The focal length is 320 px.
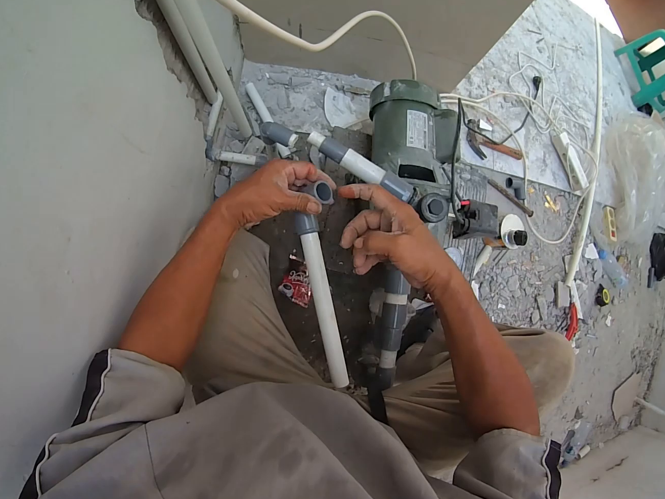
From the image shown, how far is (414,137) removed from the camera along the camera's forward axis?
0.551 meters

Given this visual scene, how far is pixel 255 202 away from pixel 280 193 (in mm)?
36

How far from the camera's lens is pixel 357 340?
77.8 cm

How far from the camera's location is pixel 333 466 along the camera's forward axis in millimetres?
202

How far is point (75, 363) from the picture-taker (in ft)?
0.815

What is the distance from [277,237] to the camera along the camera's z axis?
783 millimetres

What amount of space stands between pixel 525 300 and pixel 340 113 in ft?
2.540

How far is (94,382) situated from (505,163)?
3.476ft

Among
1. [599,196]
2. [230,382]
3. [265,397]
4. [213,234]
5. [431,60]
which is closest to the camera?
[265,397]

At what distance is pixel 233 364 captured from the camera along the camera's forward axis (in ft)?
1.533

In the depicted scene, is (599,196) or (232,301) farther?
(599,196)

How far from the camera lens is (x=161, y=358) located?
30.9cm

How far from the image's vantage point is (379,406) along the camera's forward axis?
0.463m

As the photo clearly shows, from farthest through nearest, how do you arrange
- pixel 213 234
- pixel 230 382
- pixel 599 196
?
1. pixel 599 196
2. pixel 230 382
3. pixel 213 234

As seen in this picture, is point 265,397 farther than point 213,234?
No

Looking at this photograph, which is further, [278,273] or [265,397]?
[278,273]

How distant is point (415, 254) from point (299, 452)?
233mm

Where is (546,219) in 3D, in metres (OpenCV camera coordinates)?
(0.706, -0.079, 0.856)

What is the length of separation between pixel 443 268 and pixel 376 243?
8.5 cm

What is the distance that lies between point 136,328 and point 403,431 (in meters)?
0.403

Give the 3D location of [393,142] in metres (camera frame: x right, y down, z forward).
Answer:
(0.116, -0.199, 0.561)

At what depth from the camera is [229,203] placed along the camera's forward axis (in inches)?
14.98

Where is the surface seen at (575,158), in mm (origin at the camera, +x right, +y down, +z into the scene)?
(828, -275, 794)
